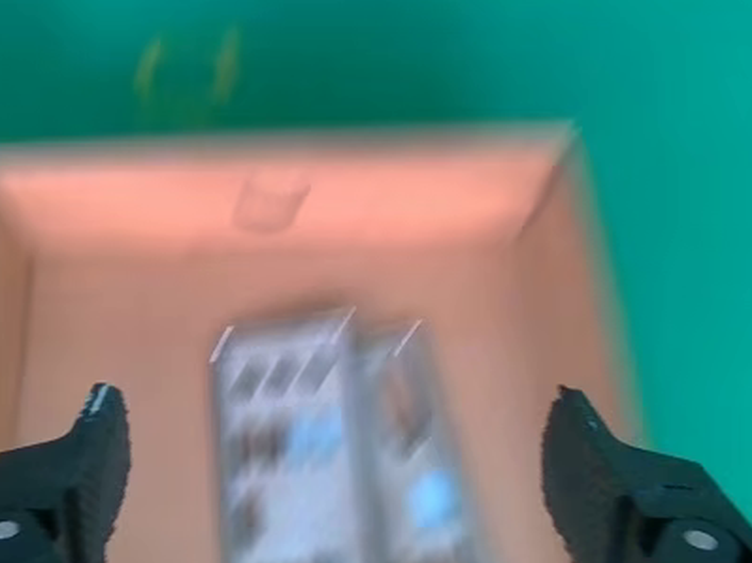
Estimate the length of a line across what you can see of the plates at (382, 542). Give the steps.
True span ≈ 7.7 cm
Opposite edges: (222, 552), (482, 537)
Apparent span = sqrt((482 - 222)^2 + (552 - 537)^2) = 260 px
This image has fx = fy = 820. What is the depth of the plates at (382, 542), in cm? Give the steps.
Depth = focal length * true span / apparent span = 820 * 7.7 / 260 = 24.3 cm
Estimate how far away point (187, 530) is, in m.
0.248
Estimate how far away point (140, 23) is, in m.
0.333
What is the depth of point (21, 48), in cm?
33.0
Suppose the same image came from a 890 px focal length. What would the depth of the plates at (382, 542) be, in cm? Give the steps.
Depth = focal length * true span / apparent span = 890 * 7.7 / 260 = 26.4 cm
